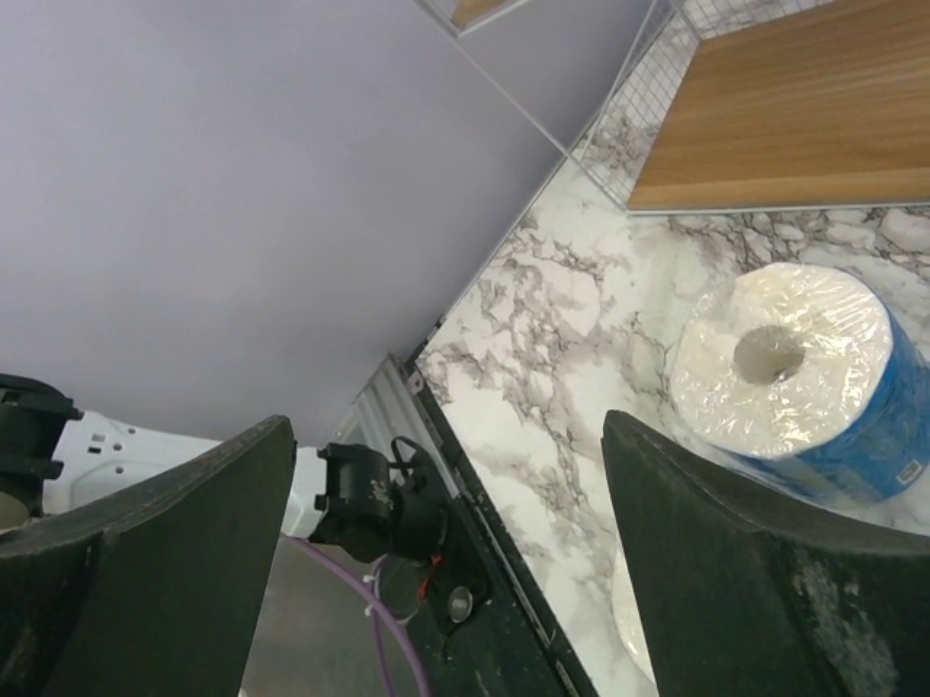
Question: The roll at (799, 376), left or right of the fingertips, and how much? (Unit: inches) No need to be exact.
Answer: Just about 7 in right.

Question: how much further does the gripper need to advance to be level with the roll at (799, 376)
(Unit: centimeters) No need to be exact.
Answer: It's 9 cm.

